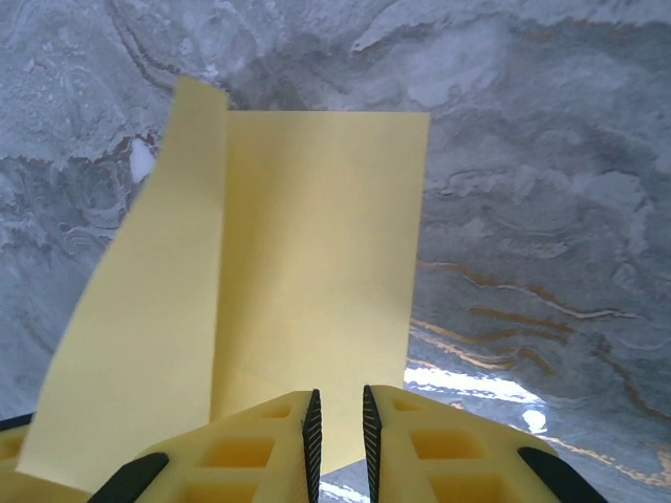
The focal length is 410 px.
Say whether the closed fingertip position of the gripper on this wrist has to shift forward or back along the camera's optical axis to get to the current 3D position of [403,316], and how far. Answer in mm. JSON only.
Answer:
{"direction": "forward", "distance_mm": 21}

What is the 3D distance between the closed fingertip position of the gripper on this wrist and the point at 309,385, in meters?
0.04

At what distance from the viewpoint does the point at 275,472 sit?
0.06 m

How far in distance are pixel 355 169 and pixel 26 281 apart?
283 mm

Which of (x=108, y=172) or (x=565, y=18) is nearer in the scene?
(x=565, y=18)

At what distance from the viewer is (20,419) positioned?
0.17 meters

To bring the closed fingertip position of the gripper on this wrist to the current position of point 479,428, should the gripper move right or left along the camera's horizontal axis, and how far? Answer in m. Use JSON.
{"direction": "right", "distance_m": 0.023}

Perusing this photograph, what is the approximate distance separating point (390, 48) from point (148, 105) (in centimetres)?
10.7

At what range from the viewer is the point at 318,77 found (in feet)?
0.37

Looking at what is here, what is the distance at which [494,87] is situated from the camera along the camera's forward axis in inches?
3.49

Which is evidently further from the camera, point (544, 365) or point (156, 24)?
point (156, 24)

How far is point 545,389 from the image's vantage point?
0.10 m

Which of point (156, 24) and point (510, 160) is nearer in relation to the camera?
point (510, 160)

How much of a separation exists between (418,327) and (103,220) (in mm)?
168

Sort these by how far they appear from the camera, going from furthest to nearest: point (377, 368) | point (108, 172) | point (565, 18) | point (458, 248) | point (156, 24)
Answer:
1. point (108, 172)
2. point (156, 24)
3. point (377, 368)
4. point (458, 248)
5. point (565, 18)

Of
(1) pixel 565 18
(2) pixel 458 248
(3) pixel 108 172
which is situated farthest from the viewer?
(3) pixel 108 172

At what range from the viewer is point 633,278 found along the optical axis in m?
0.08

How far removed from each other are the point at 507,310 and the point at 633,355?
0.03m

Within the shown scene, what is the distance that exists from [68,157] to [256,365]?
0.507 ft

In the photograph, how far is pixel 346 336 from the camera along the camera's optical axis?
12.5 centimetres

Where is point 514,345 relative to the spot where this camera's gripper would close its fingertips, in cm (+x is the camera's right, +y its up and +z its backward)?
(4.2, 1.3, -0.5)

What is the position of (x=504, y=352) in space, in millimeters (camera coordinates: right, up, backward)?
(41, -25, -100)

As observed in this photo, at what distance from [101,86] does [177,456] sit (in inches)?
6.82

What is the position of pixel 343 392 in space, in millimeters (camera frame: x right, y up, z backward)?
(2, -45, -130)

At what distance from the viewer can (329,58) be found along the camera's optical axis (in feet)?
0.36

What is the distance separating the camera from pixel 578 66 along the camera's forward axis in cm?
7.9

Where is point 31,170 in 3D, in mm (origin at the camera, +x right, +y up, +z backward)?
(-179, 48, -237)
